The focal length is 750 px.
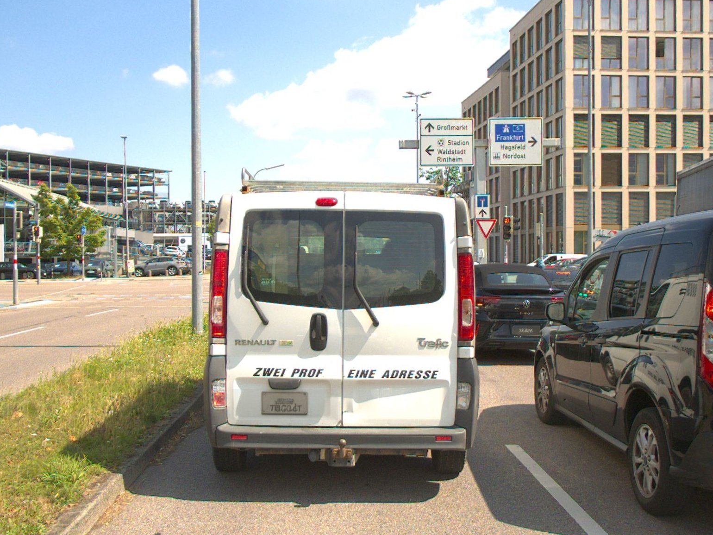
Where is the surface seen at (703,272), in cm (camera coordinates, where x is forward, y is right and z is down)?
(433, 200, 3)

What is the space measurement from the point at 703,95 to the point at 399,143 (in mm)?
54942

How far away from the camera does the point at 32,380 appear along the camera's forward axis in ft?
31.0

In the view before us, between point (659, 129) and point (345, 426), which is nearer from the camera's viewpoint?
point (345, 426)

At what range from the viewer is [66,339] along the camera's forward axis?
14.9 m

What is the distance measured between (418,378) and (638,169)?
7298cm

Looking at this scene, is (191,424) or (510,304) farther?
(510,304)

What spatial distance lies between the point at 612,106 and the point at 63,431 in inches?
2866

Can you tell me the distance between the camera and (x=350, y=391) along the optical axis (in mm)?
4808

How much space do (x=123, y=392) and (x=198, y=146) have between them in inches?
248

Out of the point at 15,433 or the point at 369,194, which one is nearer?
the point at 369,194

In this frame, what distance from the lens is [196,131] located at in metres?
12.9

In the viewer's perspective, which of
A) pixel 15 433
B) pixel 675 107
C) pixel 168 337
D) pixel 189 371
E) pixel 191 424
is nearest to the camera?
pixel 15 433

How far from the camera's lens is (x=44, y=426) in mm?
6280

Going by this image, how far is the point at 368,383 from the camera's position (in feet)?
15.9

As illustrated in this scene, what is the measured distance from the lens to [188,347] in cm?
1033

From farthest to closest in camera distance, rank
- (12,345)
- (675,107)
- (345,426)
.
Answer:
1. (675,107)
2. (12,345)
3. (345,426)

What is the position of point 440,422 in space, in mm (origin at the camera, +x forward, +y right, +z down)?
(4868, 547, 962)

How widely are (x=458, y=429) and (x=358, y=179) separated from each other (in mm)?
1685

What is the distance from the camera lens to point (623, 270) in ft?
18.8

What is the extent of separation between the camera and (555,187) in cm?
7366

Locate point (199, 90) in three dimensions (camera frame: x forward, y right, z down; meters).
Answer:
(12.91, -2.72, -2.92)

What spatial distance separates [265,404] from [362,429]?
0.65 m
